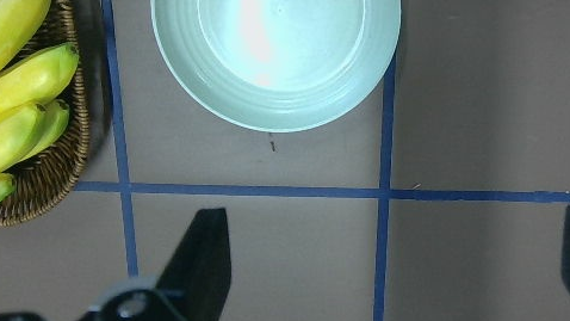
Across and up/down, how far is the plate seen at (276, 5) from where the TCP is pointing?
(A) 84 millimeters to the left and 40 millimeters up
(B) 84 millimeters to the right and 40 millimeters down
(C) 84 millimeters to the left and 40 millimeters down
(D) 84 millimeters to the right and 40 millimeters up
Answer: A
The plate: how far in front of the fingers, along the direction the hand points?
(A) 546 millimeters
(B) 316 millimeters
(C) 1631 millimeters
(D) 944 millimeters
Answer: B
